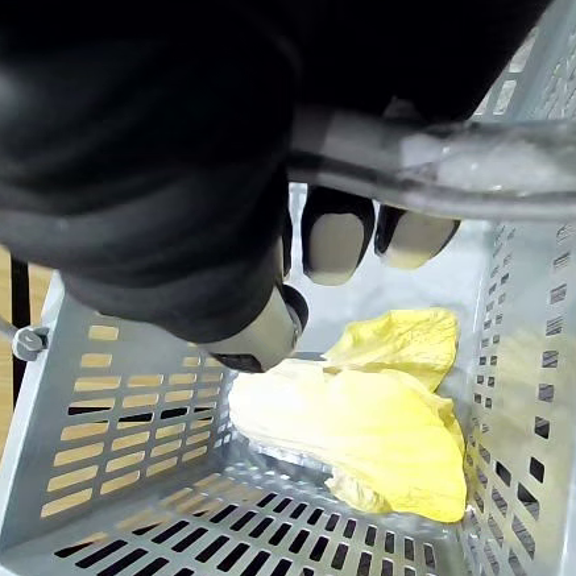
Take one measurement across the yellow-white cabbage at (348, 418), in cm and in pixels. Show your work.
True size ≈ 18.2 cm
Opposite edges: (232, 423), (455, 415)
Size in the image = sqrt((455 - 232)^2 + (423 - 415)^2) = 223 px
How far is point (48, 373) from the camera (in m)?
0.220
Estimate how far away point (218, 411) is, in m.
0.363
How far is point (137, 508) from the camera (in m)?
0.277
